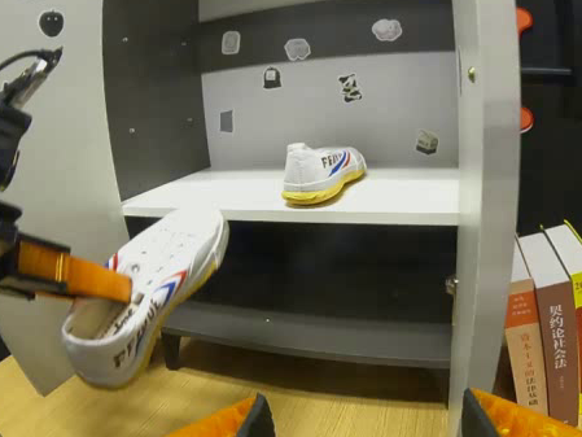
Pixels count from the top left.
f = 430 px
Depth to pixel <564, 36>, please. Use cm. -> Roughly 52.2 cm.
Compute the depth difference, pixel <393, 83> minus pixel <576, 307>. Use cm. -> Roughly 28.3 cm.
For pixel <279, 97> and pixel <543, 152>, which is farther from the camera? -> Pixel <279, 97>.
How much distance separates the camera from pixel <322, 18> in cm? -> Roughly 63.8 cm.
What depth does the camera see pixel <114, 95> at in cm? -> Roughly 56.5 cm.
